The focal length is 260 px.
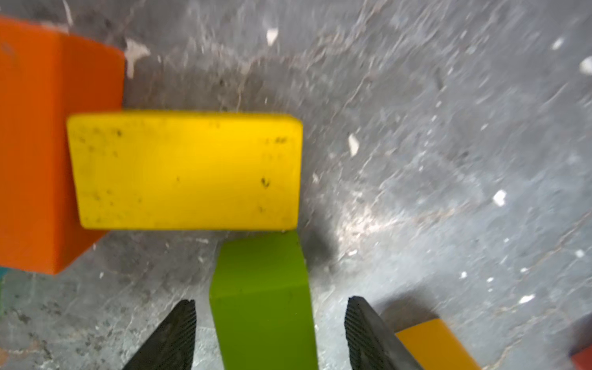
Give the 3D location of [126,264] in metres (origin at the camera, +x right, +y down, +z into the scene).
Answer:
(-0.066, 0.029, 0.098)

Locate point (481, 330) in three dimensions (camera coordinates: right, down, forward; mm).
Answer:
(80, 59, 127)

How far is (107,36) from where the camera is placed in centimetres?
7.7

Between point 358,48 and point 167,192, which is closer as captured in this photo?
point 167,192

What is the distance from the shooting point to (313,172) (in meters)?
0.10

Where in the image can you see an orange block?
(0, 137)

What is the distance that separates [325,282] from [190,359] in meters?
0.06

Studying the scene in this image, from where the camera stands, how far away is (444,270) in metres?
0.12

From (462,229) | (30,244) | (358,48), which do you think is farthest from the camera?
(462,229)

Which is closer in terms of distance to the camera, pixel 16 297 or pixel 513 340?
pixel 16 297

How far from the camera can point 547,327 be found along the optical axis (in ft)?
0.43

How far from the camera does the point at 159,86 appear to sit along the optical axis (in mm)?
83

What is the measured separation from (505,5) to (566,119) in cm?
4.6

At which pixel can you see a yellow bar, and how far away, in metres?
(186,170), 0.063 metres

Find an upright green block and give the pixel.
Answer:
[261, 309]

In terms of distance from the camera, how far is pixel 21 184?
5.8cm

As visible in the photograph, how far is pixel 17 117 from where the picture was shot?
54 millimetres

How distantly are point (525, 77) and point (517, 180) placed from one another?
3.5 centimetres

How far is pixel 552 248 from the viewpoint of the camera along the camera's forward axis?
0.390 ft

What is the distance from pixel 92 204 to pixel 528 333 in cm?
17.6
